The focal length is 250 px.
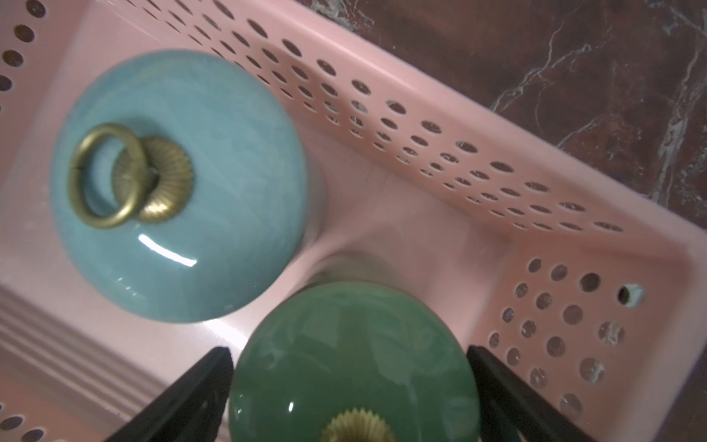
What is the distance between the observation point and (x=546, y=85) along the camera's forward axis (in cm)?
15.9

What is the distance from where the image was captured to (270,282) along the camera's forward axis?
3.11 inches

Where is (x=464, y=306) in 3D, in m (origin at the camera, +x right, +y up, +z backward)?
(0.075, -0.053, -0.159)

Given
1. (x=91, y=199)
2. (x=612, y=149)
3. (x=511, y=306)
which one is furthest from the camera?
(x=612, y=149)

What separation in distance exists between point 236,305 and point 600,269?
0.144 metres

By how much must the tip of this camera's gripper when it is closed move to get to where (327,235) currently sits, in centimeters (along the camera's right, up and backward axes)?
(-1.3, 4.0, -6.5)

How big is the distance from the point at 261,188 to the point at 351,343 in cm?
4.9

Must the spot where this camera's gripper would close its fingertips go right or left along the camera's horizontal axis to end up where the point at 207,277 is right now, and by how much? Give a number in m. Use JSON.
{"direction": "left", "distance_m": 0.041}

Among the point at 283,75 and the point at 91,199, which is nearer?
the point at 91,199

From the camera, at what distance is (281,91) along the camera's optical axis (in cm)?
13.9

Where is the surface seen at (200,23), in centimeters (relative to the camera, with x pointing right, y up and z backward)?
(-6.9, 8.5, -11.6)

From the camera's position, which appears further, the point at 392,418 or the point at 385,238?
the point at 385,238

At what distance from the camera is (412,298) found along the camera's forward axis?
0.264ft

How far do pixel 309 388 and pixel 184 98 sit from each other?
0.276 ft

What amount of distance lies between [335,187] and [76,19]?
0.633ft

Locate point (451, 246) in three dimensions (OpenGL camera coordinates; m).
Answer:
(0.067, -0.017, -0.159)

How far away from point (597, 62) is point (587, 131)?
0.135 feet

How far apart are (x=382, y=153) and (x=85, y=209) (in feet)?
0.407

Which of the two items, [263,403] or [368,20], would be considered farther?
[368,20]

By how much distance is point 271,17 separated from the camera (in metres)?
0.084

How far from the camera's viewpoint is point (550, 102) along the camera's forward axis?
0.523 ft

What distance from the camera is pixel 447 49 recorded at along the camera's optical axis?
6.31 inches

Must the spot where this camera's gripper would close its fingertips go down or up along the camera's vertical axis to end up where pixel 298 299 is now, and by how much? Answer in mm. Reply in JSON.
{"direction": "up", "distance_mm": 26}

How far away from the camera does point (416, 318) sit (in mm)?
76

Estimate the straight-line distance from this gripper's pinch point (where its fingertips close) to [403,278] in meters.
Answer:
0.074

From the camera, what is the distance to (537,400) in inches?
2.62

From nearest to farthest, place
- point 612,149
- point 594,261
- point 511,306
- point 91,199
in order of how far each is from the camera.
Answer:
1. point 91,199
2. point 594,261
3. point 511,306
4. point 612,149
